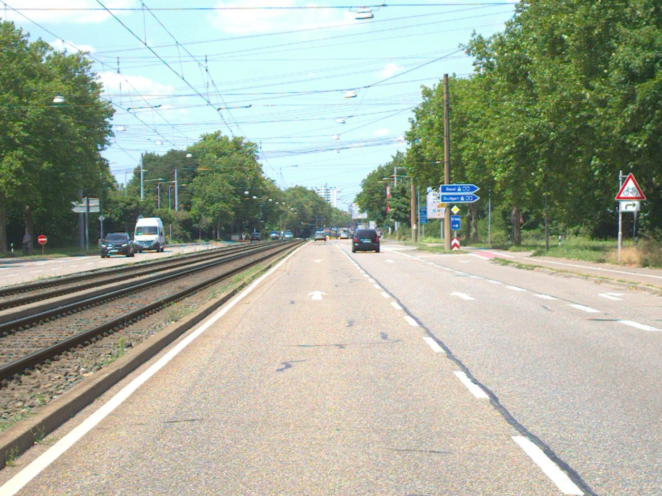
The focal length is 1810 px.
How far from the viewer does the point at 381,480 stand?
11538 mm

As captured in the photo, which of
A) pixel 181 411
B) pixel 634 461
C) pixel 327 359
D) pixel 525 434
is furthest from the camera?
pixel 327 359

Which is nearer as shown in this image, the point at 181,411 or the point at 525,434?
the point at 525,434

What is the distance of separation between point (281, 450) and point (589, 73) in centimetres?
6026

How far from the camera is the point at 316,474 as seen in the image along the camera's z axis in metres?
11.8

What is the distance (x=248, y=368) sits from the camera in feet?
68.5

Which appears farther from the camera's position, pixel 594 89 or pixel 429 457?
pixel 594 89

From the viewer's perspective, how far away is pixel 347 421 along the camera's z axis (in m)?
15.2

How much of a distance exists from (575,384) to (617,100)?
136 ft

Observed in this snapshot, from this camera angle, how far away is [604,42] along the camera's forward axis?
2386 inches

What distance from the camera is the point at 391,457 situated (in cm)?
1279

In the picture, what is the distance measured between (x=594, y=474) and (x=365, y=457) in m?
1.74

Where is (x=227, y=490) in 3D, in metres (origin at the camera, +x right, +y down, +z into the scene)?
(-0.64, 1.49, 11.14)

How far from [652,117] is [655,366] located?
132ft

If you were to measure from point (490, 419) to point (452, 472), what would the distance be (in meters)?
3.29

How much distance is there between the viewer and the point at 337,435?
14.2m

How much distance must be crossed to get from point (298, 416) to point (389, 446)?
2323 millimetres

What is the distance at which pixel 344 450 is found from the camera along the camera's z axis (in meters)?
13.1

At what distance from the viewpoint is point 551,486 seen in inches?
442

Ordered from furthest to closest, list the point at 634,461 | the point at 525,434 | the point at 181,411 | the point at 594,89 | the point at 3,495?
the point at 594,89
the point at 181,411
the point at 525,434
the point at 634,461
the point at 3,495

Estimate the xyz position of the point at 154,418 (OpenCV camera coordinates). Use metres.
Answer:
(-1.50, 1.44, 15.39)

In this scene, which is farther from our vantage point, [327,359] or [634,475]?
[327,359]

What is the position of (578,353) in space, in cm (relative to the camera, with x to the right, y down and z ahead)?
(320, 135, 2333)
